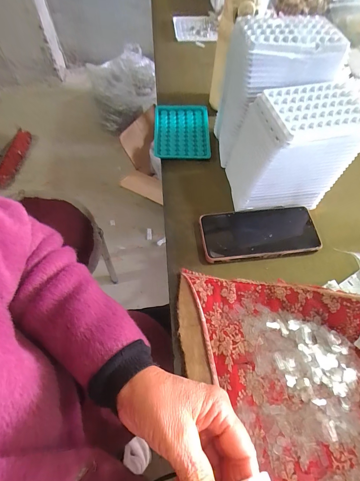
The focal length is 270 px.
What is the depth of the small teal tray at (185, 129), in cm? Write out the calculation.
Opposite edges: (153, 132), (209, 132)
Physical size across the line of sight ≈ 9.7 cm
Size in the image = 209 - 153 = 56 px
Distance from the camera = focal length × physical size / size in the image = 270 × 9.7 / 56 = 46.8 cm
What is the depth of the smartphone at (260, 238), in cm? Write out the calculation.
Opposite edges: (201, 240), (315, 228)
Physical size across the line of sight ≈ 16.4 cm
Size in the image = √((315 - 201)² + (240 - 228)²) = 115 px
Distance from the camera = focal length × physical size / size in the image = 270 × 16.4 / 115 = 38.5 cm
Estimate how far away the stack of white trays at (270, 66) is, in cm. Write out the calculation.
Opposite edges: (213, 133), (339, 31)
Physical size across the line of sight ≈ 23.8 cm
Size in the image = √((339 - 213)² + (133 - 31)²) = 162 px
Distance from the camera = focal length × physical size / size in the image = 270 × 23.8 / 162 = 39.7 cm
